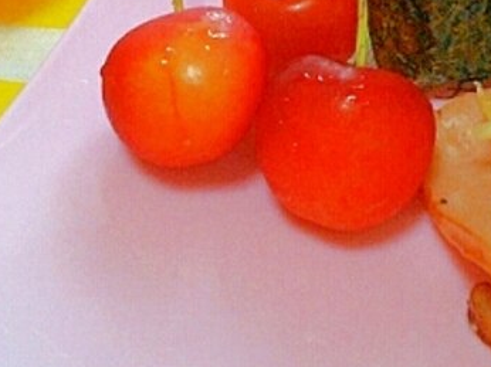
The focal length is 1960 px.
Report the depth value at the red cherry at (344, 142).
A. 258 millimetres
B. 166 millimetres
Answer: A
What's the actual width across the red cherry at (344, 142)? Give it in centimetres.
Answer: 2.4 centimetres
